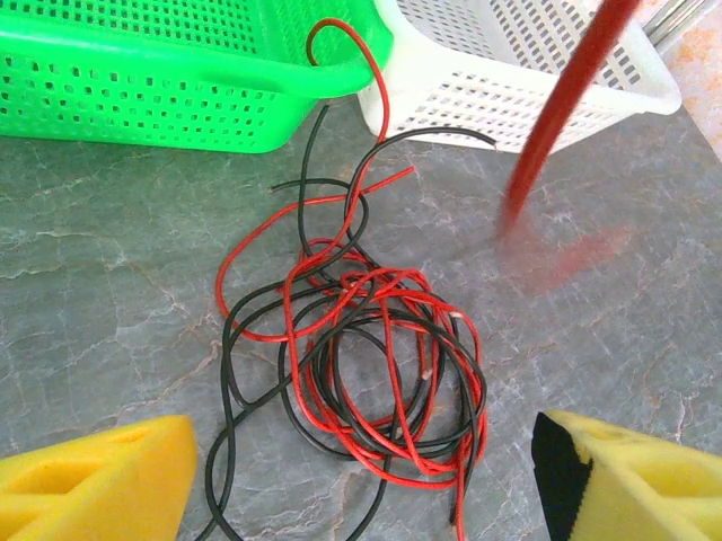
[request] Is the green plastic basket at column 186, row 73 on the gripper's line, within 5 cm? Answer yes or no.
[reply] no
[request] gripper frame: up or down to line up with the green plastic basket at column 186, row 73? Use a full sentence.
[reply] To aim directly at the green plastic basket at column 186, row 73, the end effector must shift, in its own frame, up.
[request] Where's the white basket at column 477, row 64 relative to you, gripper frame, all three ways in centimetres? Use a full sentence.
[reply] Expressed in the hand's own frame, the displacement to the white basket at column 477, row 64 is 6.4 cm right, 6.9 cm up and 20.6 cm forward.
